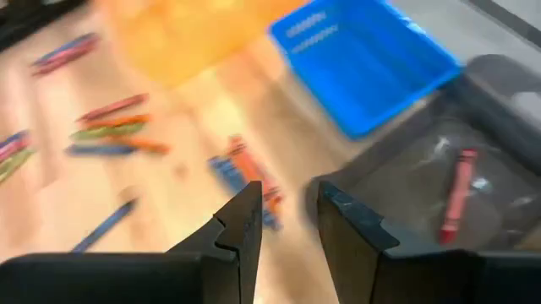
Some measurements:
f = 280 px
### Is the fingertip distance to the red crayon seen at (468,155) shorter than 0.54 m? Yes or no?
Yes.

### Report the distance the blue crayon seen at (107,150) lies ahead of the fingertips along the gripper's heading.
Around 0.214 m forward.

### What is the distance that the fingertips are from the orange bin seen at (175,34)?
The fingertips are 0.359 m from the orange bin.

### can u tell if the blue crayon seen at (107,150) is left or right of gripper
Going by the photo, left.

